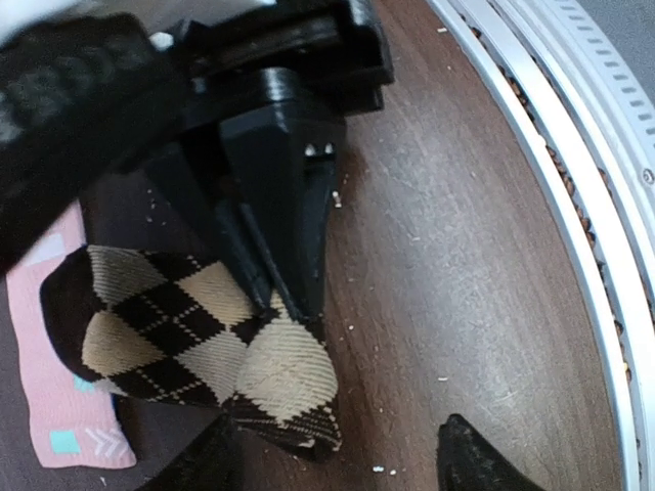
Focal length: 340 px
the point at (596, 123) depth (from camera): 158 mm
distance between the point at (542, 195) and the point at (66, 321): 251 mm
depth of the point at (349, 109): 121 mm
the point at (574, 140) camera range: 158 mm
